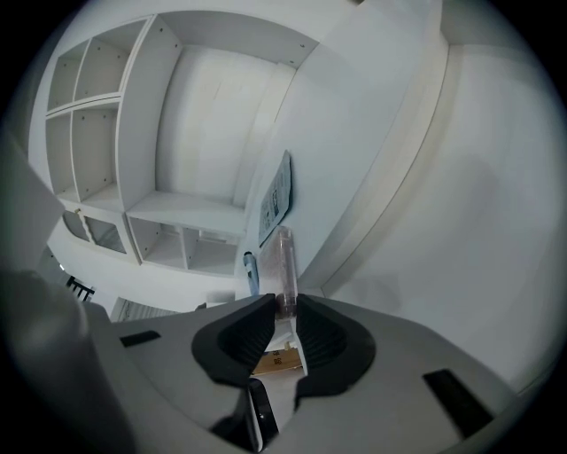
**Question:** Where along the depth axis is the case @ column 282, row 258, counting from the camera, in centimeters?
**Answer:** 12.4 centimeters

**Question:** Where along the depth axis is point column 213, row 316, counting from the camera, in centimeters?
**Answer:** 6.1 centimeters

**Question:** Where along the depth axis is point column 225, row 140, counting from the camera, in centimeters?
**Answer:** 49.4 centimeters

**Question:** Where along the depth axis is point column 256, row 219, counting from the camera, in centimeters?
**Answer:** 34.2 centimeters

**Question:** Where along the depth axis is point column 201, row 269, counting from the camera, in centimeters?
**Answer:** 58.7 centimeters

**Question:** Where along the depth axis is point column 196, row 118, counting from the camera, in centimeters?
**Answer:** 40.8 centimeters

